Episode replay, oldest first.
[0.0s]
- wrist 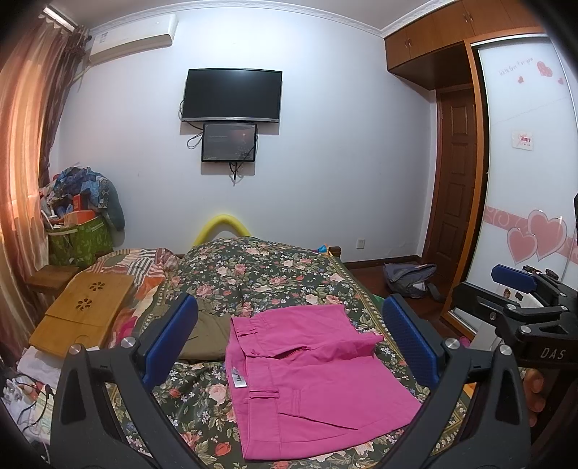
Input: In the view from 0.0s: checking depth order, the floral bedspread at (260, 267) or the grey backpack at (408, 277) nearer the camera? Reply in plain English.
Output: The floral bedspread sits closer.
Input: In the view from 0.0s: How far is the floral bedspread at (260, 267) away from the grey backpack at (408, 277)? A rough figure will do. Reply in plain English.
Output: It comes to 1.3 metres.
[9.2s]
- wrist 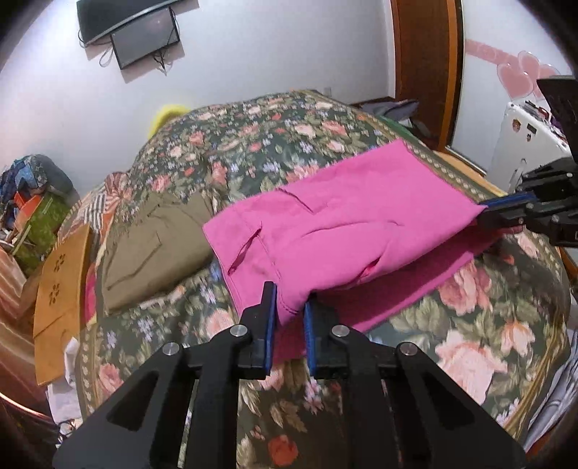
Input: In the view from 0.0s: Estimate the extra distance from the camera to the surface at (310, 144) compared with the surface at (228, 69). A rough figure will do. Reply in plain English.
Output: by 0.4 metres
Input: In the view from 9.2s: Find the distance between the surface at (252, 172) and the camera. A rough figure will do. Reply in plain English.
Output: It's 0.4 metres away.
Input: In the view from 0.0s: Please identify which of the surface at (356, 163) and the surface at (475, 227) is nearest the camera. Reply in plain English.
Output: That would be the surface at (475, 227).
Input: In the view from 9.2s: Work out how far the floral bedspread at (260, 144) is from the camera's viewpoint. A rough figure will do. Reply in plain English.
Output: It's about 0.4 metres away.
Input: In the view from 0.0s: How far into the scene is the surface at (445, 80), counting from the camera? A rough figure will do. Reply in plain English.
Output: Approximately 1.4 metres.
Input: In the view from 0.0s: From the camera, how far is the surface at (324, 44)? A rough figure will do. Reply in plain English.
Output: The depth is 1.4 metres.
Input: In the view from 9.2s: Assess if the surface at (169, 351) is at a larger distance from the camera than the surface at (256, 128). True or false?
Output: false
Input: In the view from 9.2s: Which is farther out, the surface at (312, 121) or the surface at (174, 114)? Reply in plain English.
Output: the surface at (174, 114)
